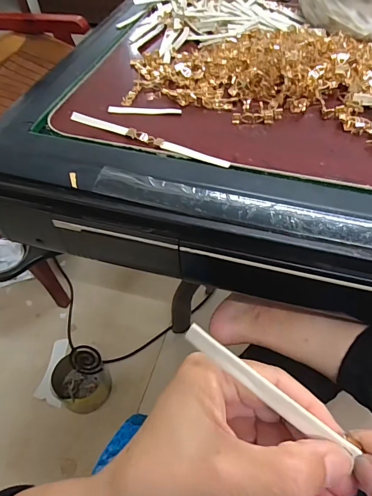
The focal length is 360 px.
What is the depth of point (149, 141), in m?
0.43
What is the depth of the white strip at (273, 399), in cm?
17.3
